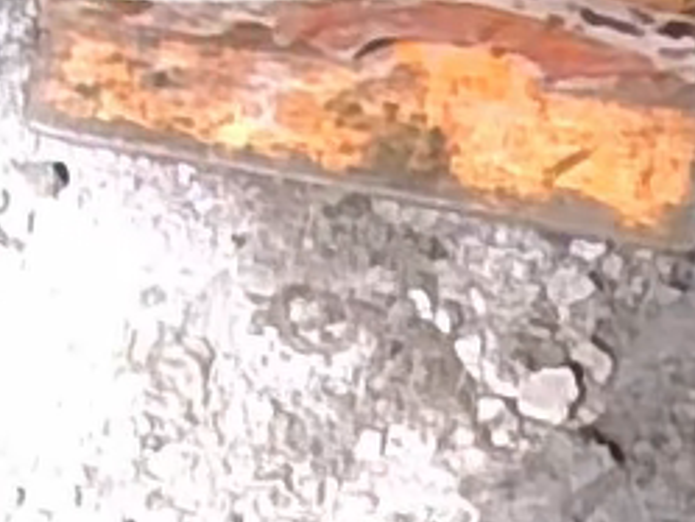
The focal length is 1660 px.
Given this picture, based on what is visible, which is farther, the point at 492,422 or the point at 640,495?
the point at 492,422

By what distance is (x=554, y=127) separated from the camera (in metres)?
0.658

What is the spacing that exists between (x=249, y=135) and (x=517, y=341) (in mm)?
133

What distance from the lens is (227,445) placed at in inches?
24.16

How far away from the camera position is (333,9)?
2.104 feet

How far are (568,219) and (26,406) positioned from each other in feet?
0.713

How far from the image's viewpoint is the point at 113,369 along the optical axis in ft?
2.069

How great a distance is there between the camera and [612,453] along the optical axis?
1.572ft

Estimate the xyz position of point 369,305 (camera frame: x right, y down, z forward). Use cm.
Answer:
(0.9, 1.7, 64.6)

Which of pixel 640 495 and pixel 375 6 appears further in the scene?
pixel 375 6

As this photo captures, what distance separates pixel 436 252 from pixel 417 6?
0.316ft

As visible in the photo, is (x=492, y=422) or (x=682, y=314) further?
(x=492, y=422)

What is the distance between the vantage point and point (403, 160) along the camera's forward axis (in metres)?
0.648

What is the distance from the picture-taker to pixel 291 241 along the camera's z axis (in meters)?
0.659

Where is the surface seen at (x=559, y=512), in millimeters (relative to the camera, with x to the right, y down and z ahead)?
(62, 73, 479)

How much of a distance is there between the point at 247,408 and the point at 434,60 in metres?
0.163

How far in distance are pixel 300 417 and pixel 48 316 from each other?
0.107 meters

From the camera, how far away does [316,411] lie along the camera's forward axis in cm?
62.0

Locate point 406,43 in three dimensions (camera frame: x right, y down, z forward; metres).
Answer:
(0.024, -0.088, 0.668)

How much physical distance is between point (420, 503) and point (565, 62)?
0.604 ft

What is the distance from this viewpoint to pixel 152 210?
668 mm
